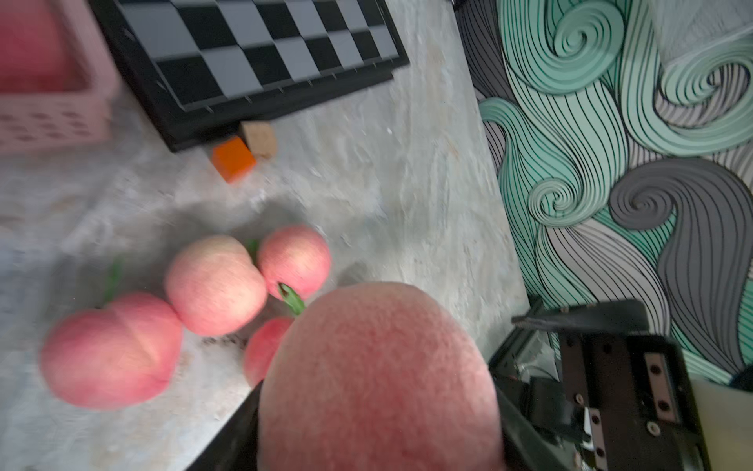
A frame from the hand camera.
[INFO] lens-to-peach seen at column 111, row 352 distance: 17.0 cm.
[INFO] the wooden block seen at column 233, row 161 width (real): 3.7 cm.
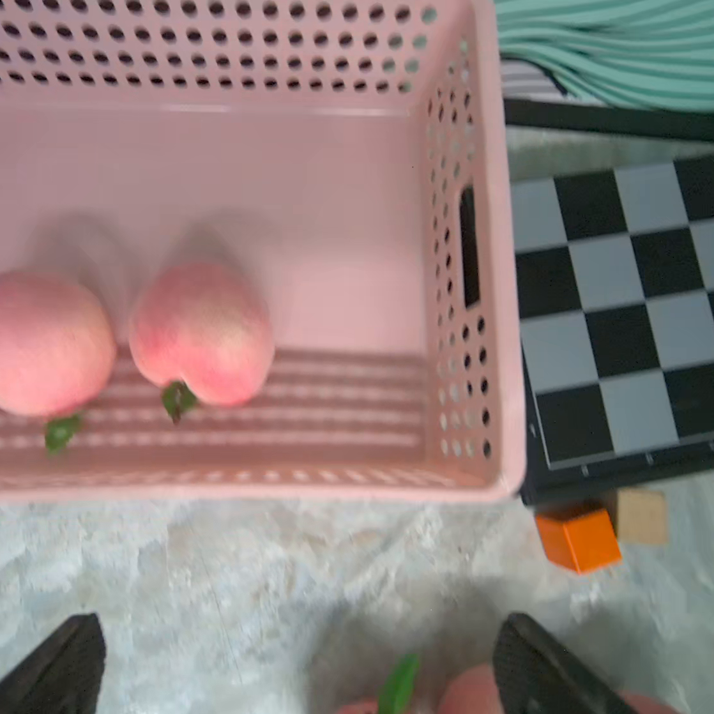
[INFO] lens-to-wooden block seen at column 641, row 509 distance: 25.5 cm.
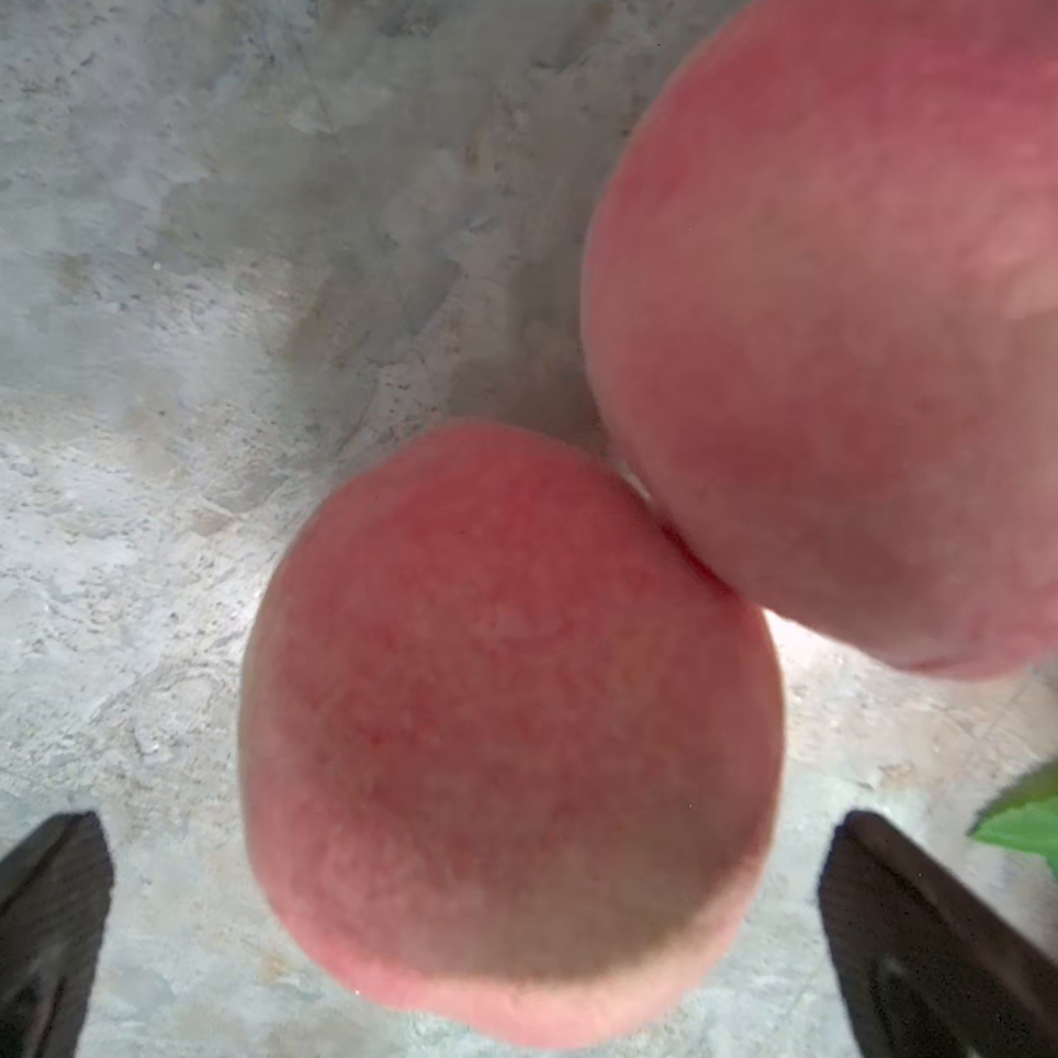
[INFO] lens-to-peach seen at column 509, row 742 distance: 8.4 cm.
